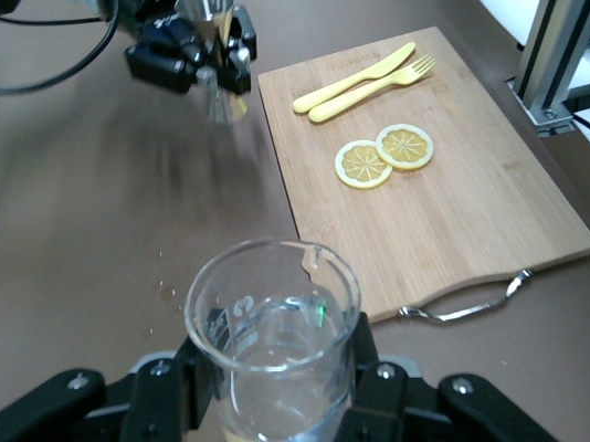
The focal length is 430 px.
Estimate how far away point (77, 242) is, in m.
0.44
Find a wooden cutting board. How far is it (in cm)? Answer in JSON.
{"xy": [481, 216], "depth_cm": 37.8}
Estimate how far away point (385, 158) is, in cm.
41.9
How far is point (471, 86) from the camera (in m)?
0.47
